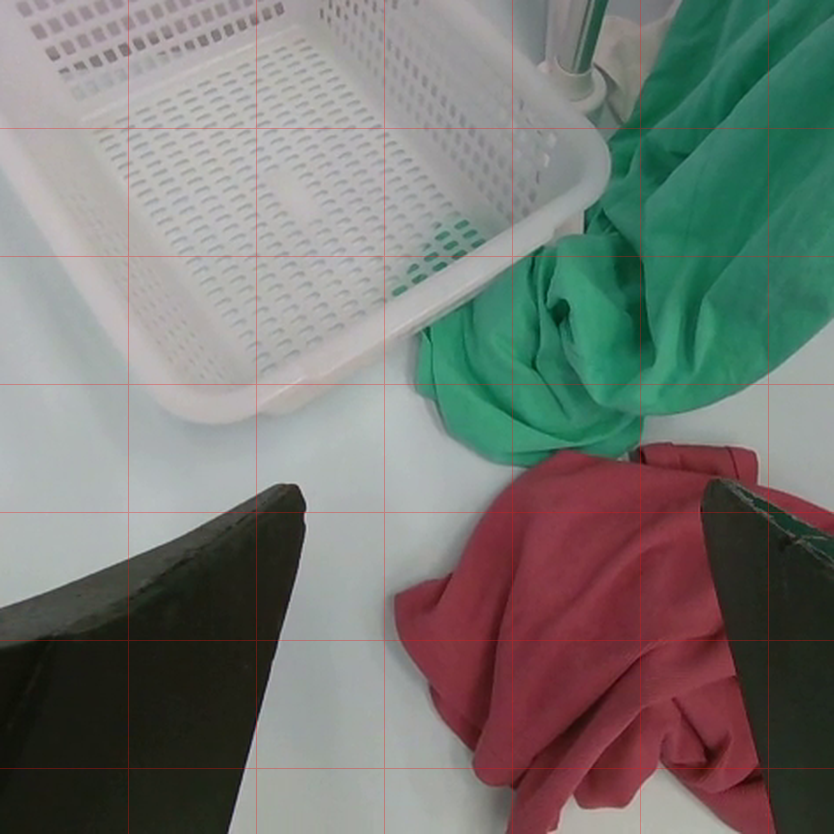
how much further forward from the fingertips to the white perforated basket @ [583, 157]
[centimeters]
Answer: 26.6
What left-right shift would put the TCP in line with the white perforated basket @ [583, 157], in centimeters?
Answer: right 4.3
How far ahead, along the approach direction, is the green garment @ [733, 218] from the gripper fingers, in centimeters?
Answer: 19.5
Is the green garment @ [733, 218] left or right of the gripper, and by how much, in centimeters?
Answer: right 10.8
